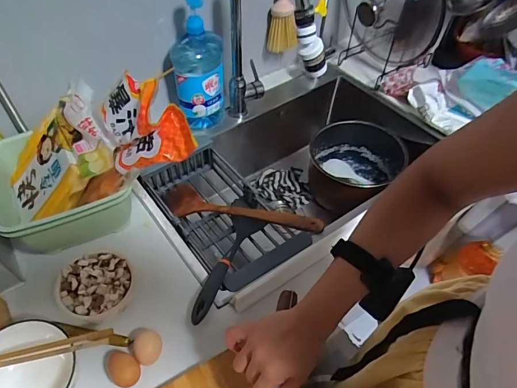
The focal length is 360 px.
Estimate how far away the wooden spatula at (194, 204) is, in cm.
76.2
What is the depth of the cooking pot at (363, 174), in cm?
93.7
